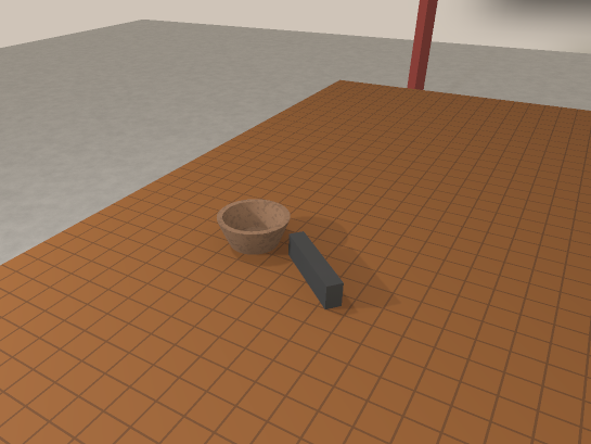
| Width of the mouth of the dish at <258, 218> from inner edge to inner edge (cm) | 5.0 |
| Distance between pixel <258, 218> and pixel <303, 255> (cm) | 7.8 |
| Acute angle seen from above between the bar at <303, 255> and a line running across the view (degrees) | 69 |
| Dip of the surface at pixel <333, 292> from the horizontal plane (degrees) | 90 |
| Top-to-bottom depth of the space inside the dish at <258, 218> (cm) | 2.0 |
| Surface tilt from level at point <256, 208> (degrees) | 70 |
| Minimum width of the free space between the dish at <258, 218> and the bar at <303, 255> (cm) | 0.7 |
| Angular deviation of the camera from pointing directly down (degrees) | 61 |
